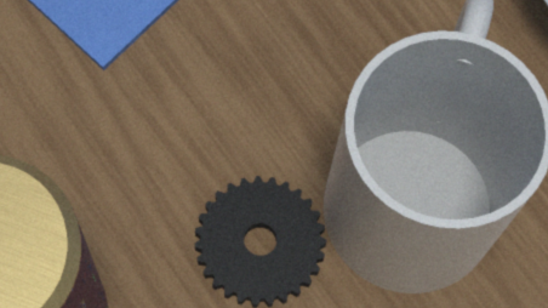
1. i need the depth for the mug at (x=435, y=155)
Answer in a sentence.
That's 22.4 in.
2. If I'm looking through this camera, how far away is the spot at (x=206, y=69)? Tell me briefly.
22.9 in, roughly.
3. What's the depth of the spot at (x=478, y=241) in this frame? Tell me briefly.
Looks like 19.0 in.
4. How far from the camera would you say the spot at (x=451, y=21) is? Answer in a sentence.
The spot at (x=451, y=21) sits about 23.3 in away.
5. Determine whether the spot at (x=441, y=238) is located at a distance greater than 29 in from the camera.
no
6. I'd like the distance from the camera to the spot at (x=160, y=3). Tell me briefly.
23.1 in.
7. How far apart are the spot at (x=149, y=160) and the mug at (x=435, y=155) in real space, point to point? Answer in a sentence.
I get 4.8 in.
